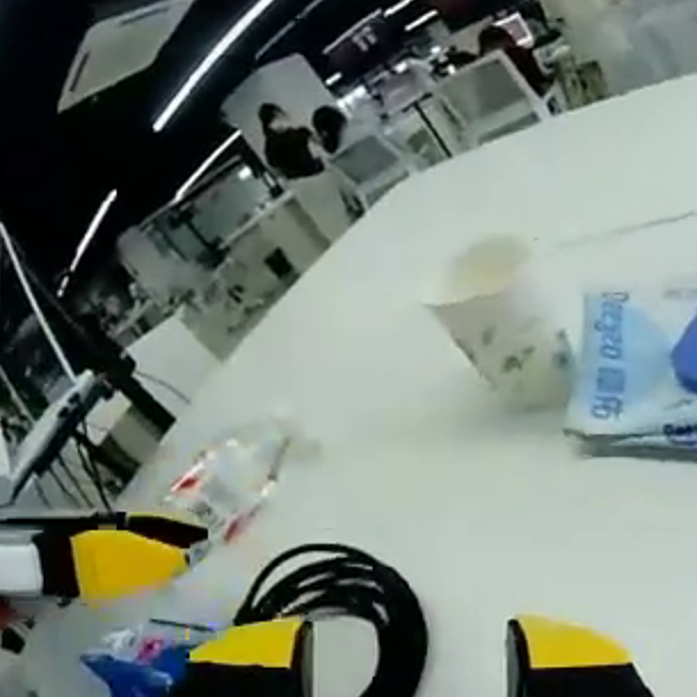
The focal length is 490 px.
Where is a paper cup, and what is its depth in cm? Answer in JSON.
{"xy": [492, 307], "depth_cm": 21.9}
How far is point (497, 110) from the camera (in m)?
2.156
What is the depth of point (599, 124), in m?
0.618
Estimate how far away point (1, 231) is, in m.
0.441
